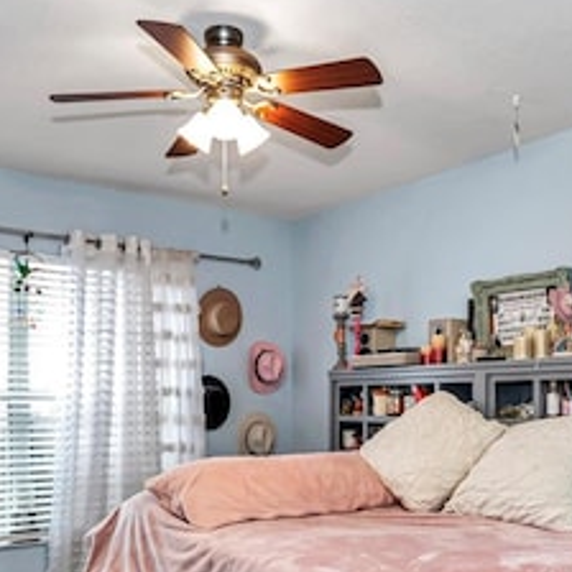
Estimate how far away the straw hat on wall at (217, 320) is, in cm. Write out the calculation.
Edge pixels: (220, 286), (220, 348)
Actual size ≈ 40.3 cm
Apparent size = 348 − 286 = 62 px
Focal length ≈ 780 px
Distance from the camera = focal length × actual size ÷ apparent size = 780 × 40.3 ÷ 62 = 507.0 cm
